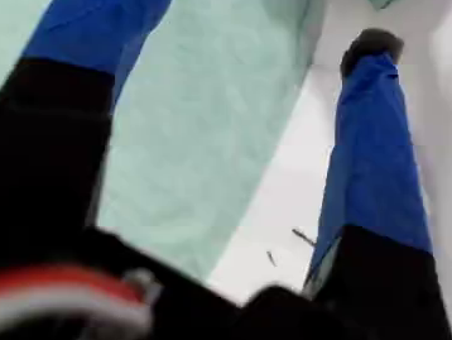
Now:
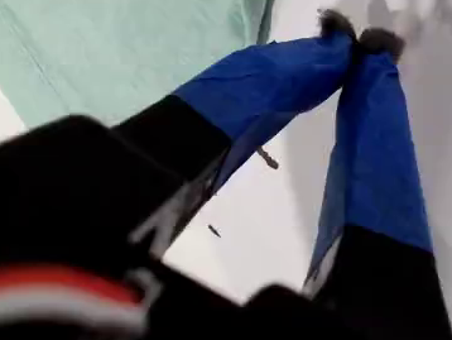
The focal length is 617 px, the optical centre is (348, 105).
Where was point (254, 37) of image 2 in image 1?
[263, 138]
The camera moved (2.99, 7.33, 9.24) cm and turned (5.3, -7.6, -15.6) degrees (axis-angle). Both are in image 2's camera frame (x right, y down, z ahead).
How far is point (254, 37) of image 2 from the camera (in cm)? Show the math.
In image 1: (263, 138)
Lens distortion: small
With the camera's turn undone = (263, 138) rotated by (-5.3, 7.6, 15.6) degrees = (331, 181)
Shift in y = 181 − 37 = 144 px
Pixels from centre = 181 − 105 = 76 px
Depth = (focal length × move down − pixels from centre × move ahead) / shift = (617 × 7.33 − 76 × 9.24) / 144 = (4522.61 − 702.24) / 144 = 3820.37 / 144 = 26.5 cm
